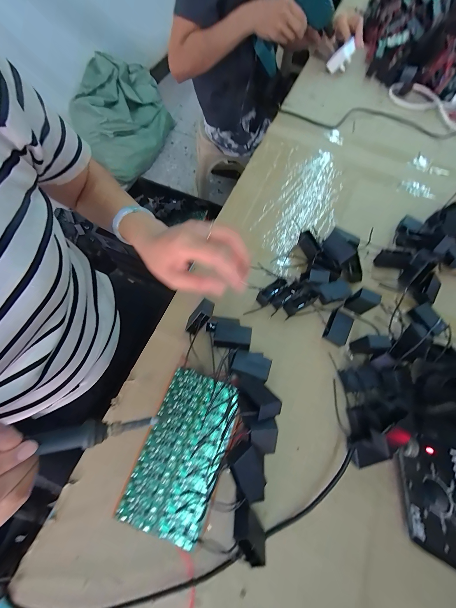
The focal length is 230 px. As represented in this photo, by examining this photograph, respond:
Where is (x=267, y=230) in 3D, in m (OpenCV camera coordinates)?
(0.072, -0.135, 0.420)

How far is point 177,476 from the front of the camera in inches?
9.92

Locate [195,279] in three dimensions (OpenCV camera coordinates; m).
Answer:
(-0.038, -0.028, 0.266)

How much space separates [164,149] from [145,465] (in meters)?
1.85

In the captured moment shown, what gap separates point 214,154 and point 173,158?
71.9 cm

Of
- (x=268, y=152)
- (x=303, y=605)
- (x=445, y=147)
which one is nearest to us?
(x=303, y=605)

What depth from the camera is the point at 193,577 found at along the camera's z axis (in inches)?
9.32

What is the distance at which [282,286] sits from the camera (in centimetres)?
34.5

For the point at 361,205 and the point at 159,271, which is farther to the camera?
the point at 361,205

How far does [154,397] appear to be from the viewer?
0.32m

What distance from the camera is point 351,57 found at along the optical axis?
61.9cm

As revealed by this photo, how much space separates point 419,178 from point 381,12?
619mm

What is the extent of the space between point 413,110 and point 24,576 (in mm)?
1099

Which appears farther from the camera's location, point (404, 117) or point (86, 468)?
point (404, 117)

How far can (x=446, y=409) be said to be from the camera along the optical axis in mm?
280

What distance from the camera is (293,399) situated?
0.32m

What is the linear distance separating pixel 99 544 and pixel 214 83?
1.12 meters

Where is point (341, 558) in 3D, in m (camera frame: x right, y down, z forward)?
(0.127, 0.286, 0.259)

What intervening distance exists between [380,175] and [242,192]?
0.31 metres

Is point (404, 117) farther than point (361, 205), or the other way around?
point (404, 117)

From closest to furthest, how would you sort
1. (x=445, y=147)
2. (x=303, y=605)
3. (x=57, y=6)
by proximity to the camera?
(x=303, y=605)
(x=445, y=147)
(x=57, y=6)

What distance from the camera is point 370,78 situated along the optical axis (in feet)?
2.14

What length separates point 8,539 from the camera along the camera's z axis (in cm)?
84.1
